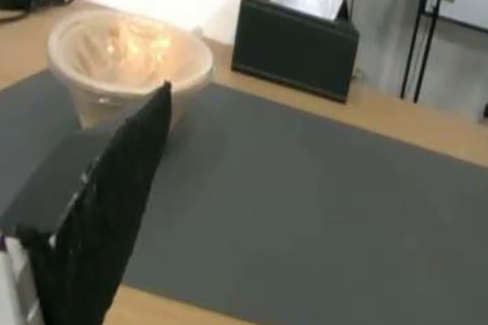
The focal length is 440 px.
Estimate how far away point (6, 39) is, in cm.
56.1
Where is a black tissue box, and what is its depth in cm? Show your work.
Position in the image: (290, 48)
Edges: (236, 28), (354, 63)
Apparent span = sqrt((354 - 236)**2 + (63 - 28)**2) = 123 px
Physical span ~ 19.2 cm
Depth = focal length * physical span / apparent span = 440 * 19.2 / 123 = 68.7 cm
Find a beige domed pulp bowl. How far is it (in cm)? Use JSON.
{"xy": [111, 57], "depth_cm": 48.1}
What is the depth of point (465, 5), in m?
2.65
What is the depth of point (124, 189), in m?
0.10
